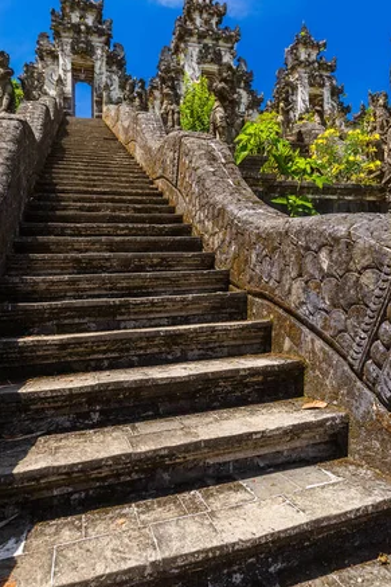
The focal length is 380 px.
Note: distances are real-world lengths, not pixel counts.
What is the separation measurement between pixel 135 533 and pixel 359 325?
152 centimetres

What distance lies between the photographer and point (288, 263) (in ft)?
9.16

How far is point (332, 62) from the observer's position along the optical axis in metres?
33.8

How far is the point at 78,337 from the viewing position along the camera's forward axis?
258cm

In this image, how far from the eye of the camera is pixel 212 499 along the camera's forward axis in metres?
1.90

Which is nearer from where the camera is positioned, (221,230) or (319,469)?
(319,469)

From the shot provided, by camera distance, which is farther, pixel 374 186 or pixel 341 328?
pixel 374 186

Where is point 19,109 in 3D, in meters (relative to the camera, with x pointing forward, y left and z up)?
(7.73, 3.71, 3.89)

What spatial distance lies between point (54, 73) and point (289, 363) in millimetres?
32377

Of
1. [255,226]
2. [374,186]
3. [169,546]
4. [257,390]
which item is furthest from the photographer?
[374,186]

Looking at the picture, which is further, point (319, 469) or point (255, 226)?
point (255, 226)

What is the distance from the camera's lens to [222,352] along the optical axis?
2.88 meters

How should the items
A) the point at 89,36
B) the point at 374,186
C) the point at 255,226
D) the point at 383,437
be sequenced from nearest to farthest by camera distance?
the point at 383,437 → the point at 255,226 → the point at 374,186 → the point at 89,36

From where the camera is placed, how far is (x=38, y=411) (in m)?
2.20

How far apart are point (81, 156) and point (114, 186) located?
265 centimetres

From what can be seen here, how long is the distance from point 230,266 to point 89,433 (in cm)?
198

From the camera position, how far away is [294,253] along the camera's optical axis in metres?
2.72

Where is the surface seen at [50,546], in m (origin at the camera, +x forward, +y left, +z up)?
(1.62, 0.58, -0.99)

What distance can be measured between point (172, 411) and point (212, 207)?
2265 mm

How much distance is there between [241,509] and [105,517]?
0.61 m

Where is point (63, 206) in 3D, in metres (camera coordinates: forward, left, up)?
(4.67, 1.63, 1.10)

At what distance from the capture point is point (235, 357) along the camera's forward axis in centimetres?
284

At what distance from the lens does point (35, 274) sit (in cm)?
337
